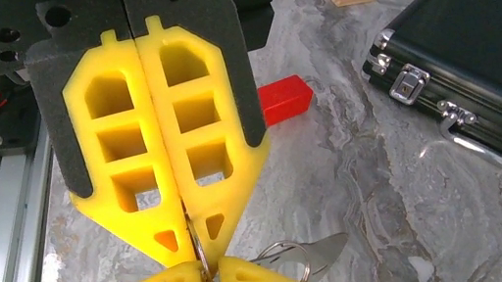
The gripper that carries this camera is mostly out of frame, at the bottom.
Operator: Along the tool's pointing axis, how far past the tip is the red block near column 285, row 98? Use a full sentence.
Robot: The red block near column 285, row 98 lies ahead of the gripper tips, along the gripper axis, by 11.1 in.
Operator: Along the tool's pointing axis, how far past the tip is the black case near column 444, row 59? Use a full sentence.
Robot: The black case near column 444, row 59 lies ahead of the gripper tips, along the gripper axis, by 11.2 in.
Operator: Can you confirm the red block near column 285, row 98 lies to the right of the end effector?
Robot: Yes
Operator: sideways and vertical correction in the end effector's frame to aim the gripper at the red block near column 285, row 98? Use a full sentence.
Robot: Aligning the claw with the red block near column 285, row 98 in gripper coordinates takes 3.0 in right and 2.2 in down.
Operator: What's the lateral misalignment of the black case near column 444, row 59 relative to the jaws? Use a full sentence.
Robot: Measured left/right from the fingertips, the black case near column 444, row 59 sits 8.8 in right.
